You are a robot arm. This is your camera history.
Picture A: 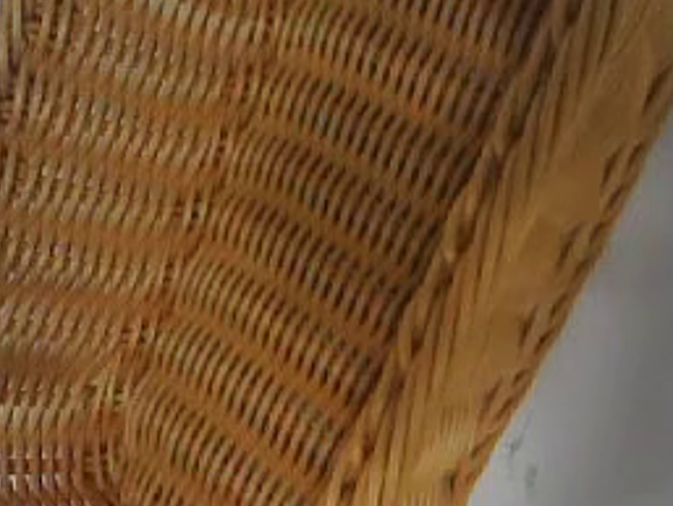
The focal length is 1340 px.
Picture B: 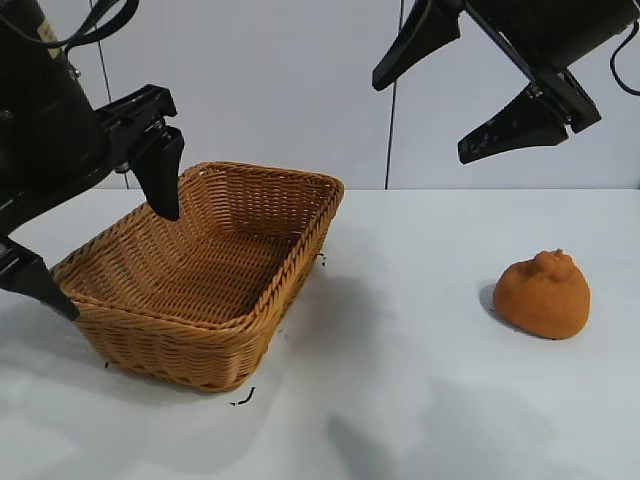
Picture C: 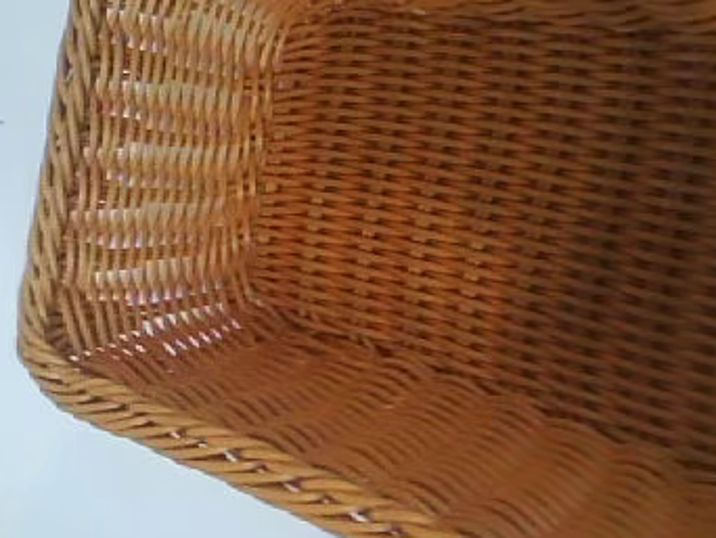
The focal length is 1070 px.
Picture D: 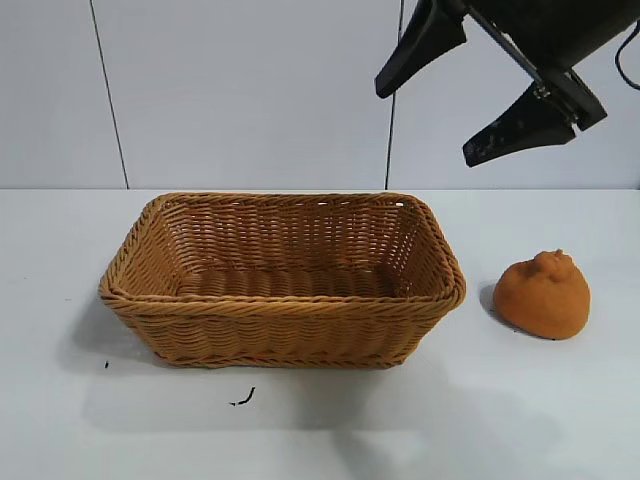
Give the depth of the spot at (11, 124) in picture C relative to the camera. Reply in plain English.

That's 51.0 cm.

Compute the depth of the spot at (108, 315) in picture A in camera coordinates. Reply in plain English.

41.1 cm, roughly.

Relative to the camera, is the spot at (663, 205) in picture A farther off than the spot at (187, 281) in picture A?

Nope.

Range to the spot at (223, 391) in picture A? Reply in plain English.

39.9 cm or so.

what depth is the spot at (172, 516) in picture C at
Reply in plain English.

Around 43.3 cm.

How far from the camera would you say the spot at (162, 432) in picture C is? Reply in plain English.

31.7 cm or so.

